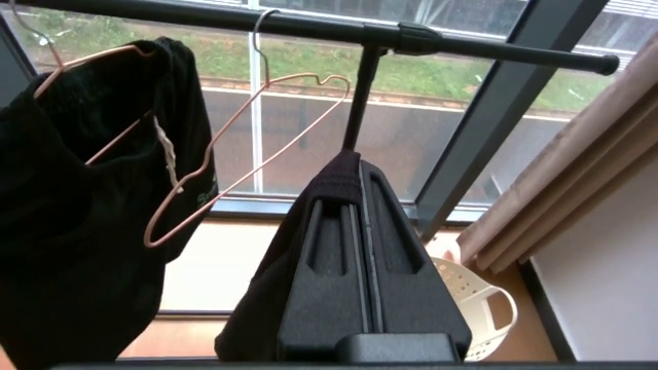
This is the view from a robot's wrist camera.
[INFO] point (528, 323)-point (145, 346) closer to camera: point (145, 346)
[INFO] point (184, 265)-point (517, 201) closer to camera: point (517, 201)
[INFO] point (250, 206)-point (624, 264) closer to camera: point (624, 264)
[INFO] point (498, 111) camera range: 94.2 centimetres
